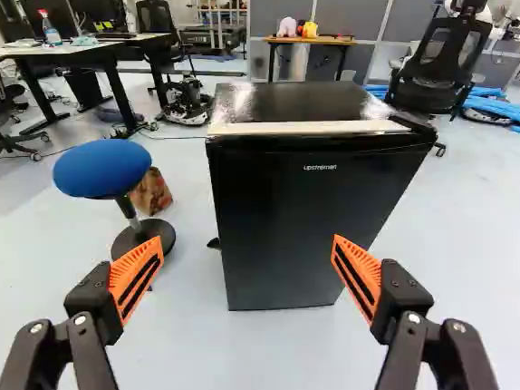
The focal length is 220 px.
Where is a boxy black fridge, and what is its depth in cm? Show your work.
Position in the image: (300, 218)
Edges: (213, 198), (404, 191)
Size in pixels = √((404 - 213)² + (198 - 191)²) = 191 px
Physical size ≈ 44.5 cm
Distance = focal length × physical size / size in pixels = 220 × 44.5 / 191 = 51.3 cm
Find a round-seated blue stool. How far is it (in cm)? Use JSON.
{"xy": [102, 169], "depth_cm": 70.6}
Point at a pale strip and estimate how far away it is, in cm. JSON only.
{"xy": [309, 127], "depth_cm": 44.9}
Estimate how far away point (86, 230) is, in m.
1.232
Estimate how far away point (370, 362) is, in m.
0.762
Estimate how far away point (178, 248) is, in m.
1.142
